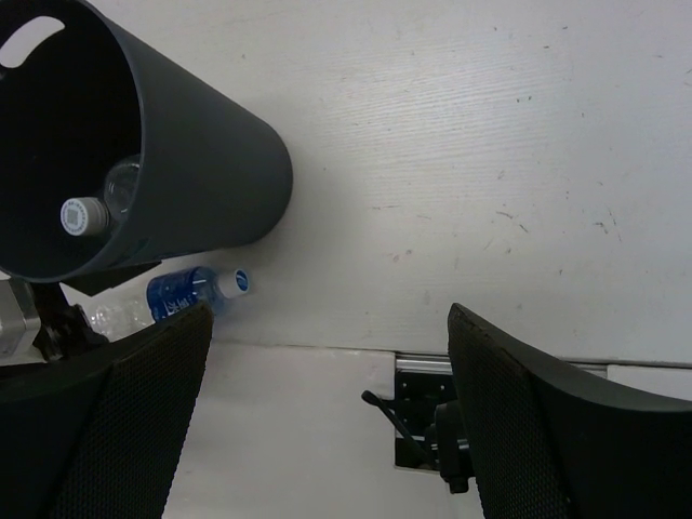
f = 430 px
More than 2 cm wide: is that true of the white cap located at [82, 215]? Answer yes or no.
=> Yes
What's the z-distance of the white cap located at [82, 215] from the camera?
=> ~32.4 cm
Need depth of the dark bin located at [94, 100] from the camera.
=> ~38.0 cm
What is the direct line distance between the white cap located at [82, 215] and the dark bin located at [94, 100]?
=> ~12.7 cm
